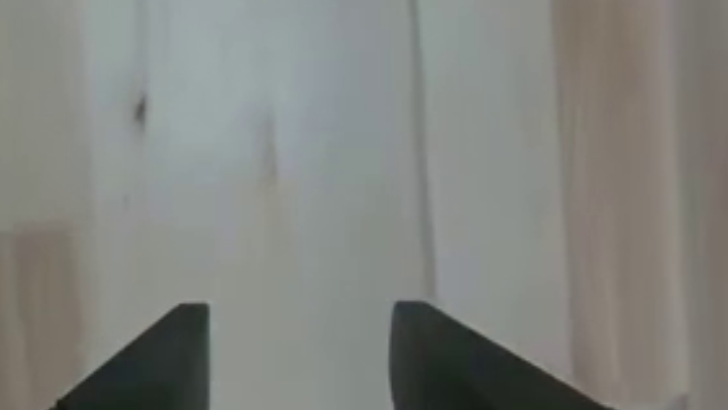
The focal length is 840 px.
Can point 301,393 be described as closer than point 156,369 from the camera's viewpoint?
No

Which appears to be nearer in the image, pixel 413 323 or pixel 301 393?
pixel 413 323

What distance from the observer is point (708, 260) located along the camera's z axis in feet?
0.914

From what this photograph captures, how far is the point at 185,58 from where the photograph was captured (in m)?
0.197

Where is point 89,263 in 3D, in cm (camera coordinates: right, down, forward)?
(-6.4, 1.4, 18.8)

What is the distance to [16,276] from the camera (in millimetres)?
180

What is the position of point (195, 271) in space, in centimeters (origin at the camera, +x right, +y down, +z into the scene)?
(-4.1, 1.6, 20.0)

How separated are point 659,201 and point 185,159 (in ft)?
0.485

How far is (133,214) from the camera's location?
7.57 inches

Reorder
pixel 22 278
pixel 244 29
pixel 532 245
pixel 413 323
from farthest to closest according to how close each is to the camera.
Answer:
pixel 532 245
pixel 244 29
pixel 22 278
pixel 413 323

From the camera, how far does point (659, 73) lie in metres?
0.266

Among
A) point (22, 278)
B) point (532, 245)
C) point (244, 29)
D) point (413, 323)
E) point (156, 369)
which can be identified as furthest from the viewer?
point (532, 245)

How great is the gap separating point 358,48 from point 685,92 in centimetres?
11.1

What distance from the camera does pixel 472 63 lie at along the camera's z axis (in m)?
0.235

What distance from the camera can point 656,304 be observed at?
0.269 m

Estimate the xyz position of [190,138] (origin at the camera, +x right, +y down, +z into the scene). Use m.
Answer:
(-0.042, -0.016, 0.198)

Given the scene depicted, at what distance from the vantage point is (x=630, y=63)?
261 millimetres

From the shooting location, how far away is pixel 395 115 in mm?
224

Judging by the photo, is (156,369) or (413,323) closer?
(156,369)

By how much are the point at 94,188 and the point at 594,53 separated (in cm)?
14.9

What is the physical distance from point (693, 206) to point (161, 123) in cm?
16.8

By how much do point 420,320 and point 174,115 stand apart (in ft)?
0.370

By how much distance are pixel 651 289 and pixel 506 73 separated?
81mm
